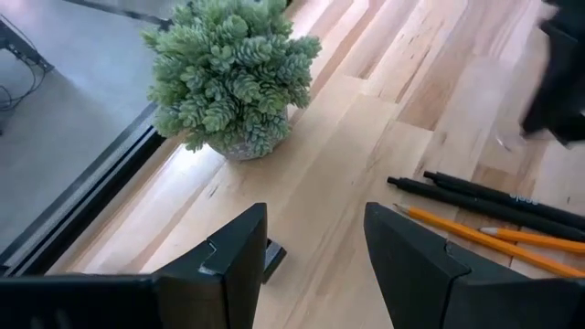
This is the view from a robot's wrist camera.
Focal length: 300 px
pixel of the green plant: (228, 78)
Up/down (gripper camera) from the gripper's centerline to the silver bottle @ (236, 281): silver bottle not found
